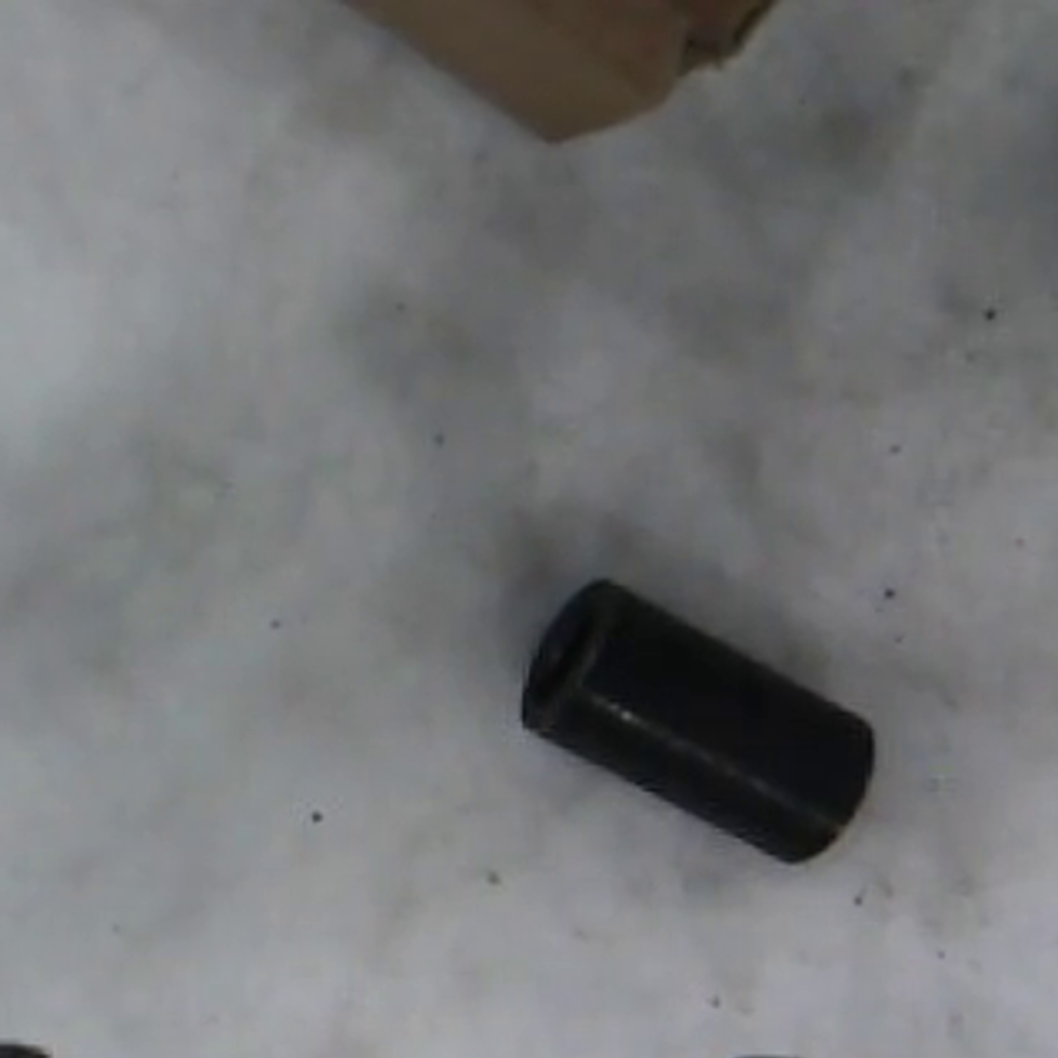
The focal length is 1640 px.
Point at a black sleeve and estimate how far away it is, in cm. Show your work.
Position in the image: (700, 713)
Endpoints: (540, 640), (856, 805)
Span in the image = sqrt((856 - 540)^2 + (805 - 640)^2) = 356 px
Physical span ≈ 3.6 cm
Depth = focal length * physical span / span in the image = 1640 * 3.6 / 356 = 16.6 cm
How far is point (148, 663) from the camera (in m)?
0.17
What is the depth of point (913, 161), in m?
0.17
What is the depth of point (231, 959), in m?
0.18
